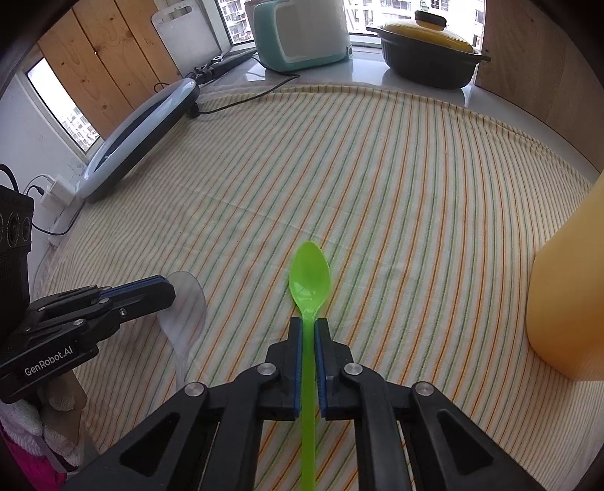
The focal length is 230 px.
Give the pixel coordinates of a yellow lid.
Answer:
(422, 34)

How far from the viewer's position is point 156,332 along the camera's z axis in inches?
5.54

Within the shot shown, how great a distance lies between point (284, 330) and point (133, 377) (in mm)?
133

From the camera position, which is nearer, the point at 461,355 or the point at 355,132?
the point at 461,355

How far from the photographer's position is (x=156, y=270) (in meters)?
0.162

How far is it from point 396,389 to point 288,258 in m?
0.100

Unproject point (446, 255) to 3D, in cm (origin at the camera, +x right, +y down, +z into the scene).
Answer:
(9.3, -0.5, 13.2)

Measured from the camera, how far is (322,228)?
0.152m

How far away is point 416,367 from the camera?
0.110 m

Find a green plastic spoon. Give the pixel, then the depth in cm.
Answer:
(309,280), 13.5 cm

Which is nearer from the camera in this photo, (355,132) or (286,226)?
(286,226)

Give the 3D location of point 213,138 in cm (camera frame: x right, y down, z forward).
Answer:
(-10.2, -13.9, 22.0)

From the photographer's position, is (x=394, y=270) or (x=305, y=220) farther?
(x=305, y=220)

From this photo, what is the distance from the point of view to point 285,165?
181 mm

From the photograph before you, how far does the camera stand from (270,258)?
0.149 m

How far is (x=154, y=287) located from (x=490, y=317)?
21.4 cm

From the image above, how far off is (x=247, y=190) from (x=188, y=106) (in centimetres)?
18.2

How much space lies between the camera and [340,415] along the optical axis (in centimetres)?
6.6

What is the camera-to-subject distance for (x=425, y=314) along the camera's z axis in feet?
0.395
